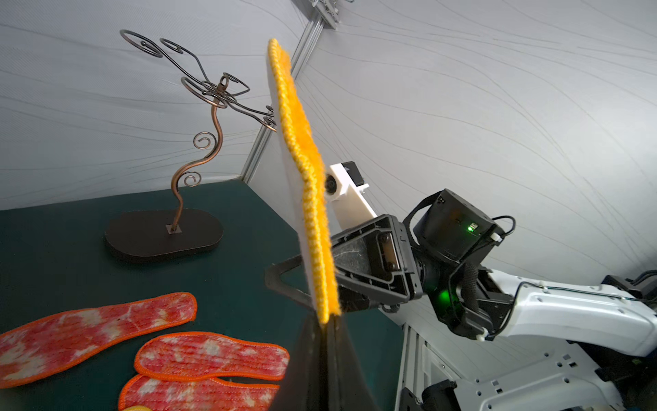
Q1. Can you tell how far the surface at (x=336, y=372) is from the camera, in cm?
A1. I'd say 6.4cm.

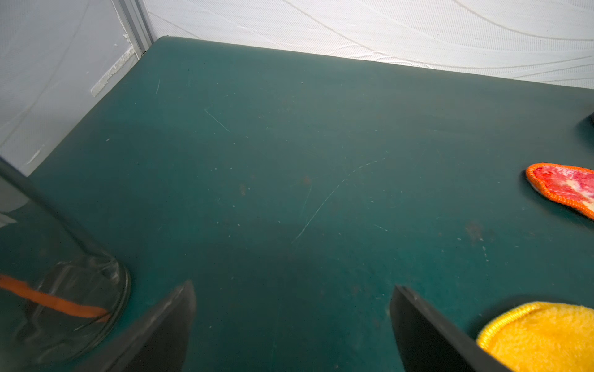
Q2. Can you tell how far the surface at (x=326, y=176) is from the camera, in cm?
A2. I'd say 21.4cm.

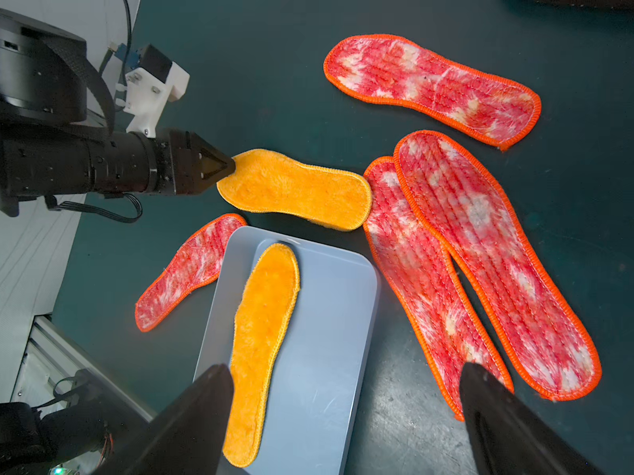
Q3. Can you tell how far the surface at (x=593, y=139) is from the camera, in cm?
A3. I'd say 20.1cm.

